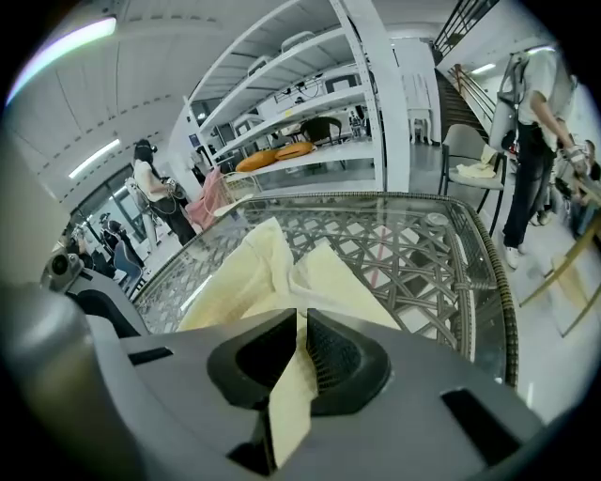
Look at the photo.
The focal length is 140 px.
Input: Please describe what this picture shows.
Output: A wide-angle view from a gripper shows a glass-topped table with a woven pattern in a bright indoor space, with shelving, chairs and several people in the background.
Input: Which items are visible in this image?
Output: In view are a gripper, a pale yellow cloth, a glass-topped table, white shelves, orange-brown objects on a shelf, chairs, a staircase, ceiling lights and several people.
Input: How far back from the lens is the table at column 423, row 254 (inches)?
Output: Around 5.7in.
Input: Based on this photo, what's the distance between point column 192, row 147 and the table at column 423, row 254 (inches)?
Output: Around 223.3in.
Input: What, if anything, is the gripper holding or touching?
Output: The gripper is holding a pale yellow cloth.
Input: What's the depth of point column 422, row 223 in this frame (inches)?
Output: Around 6.9in.
